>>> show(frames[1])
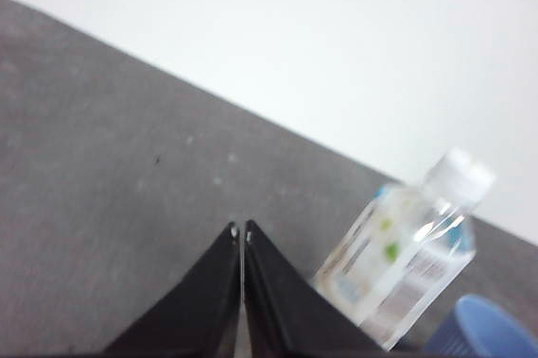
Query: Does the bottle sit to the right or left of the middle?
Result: right
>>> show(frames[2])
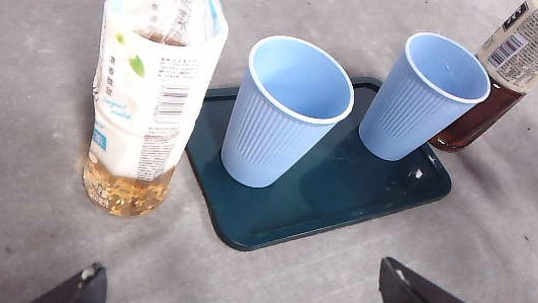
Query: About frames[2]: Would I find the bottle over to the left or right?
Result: left
